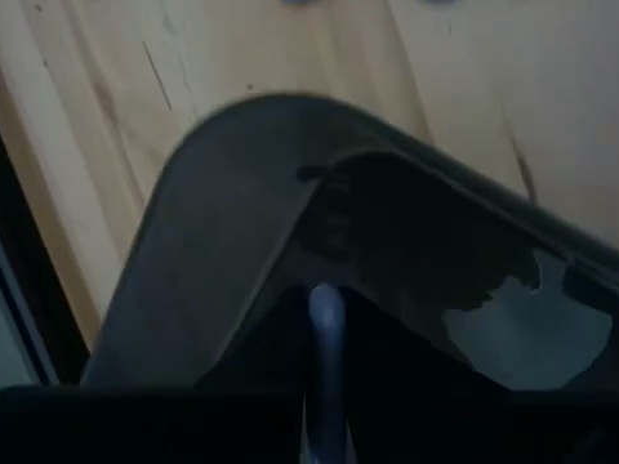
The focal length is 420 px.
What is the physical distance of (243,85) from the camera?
0.485 feet

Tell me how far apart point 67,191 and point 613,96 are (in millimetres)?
204

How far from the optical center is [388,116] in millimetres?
136

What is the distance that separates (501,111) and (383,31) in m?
0.04

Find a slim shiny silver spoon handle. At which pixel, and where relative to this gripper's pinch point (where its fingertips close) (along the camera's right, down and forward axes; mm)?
(324, 374), offset (-2, 8, -28)

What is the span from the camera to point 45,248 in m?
0.20

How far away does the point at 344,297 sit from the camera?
0.313ft

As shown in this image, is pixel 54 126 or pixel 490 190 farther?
pixel 54 126

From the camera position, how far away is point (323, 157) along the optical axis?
144 mm

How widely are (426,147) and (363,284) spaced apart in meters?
0.05

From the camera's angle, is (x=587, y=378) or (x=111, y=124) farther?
(x=111, y=124)

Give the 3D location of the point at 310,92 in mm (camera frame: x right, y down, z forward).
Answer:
(0, -47, 141)

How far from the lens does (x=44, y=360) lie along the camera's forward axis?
0.613ft

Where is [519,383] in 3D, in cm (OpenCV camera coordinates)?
(7.0, 5.0, 14.1)

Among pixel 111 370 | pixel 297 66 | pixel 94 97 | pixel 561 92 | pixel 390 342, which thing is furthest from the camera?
pixel 111 370

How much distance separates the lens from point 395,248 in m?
0.14

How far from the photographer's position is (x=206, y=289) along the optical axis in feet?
0.56

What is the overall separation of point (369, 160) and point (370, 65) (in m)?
0.03
